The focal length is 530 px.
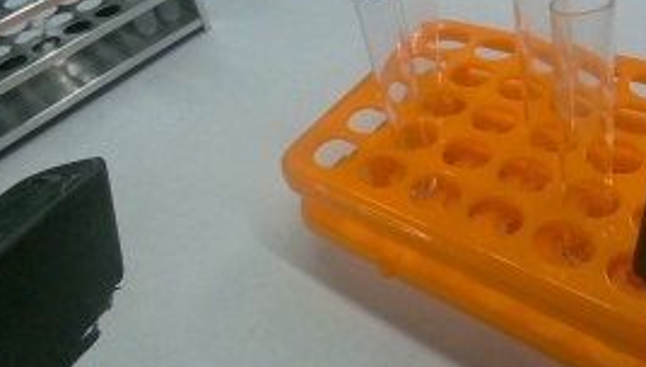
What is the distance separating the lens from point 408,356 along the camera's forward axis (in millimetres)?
193

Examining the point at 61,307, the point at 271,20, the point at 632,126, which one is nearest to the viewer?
the point at 61,307

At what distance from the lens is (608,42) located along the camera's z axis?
0.430 feet

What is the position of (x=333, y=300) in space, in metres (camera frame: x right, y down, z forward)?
(0.005, 0.048, 0.216)

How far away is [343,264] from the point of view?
0.228m

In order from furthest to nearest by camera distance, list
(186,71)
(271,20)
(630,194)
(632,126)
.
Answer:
(271,20)
(186,71)
(632,126)
(630,194)

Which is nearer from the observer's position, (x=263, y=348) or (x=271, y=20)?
(x=263, y=348)

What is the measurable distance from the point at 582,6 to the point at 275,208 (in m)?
0.168

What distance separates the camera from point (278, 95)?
32.7 cm

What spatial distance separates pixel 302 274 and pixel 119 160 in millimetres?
146

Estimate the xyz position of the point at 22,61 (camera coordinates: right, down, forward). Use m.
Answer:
(-0.186, -0.076, 0.329)

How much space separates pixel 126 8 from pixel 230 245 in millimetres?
202

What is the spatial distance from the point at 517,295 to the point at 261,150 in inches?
6.67

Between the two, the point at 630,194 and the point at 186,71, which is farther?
the point at 186,71

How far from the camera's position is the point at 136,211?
0.901 feet

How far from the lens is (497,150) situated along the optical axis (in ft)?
0.618

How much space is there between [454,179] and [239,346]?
0.347 ft

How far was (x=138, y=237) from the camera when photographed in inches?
10.29

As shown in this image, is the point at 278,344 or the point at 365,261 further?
the point at 365,261

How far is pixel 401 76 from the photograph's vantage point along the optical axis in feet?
0.590

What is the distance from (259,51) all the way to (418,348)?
24.5 cm

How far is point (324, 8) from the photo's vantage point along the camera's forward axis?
0.397m

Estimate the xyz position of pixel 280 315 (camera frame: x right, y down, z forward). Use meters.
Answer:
(-0.017, 0.054, 0.215)
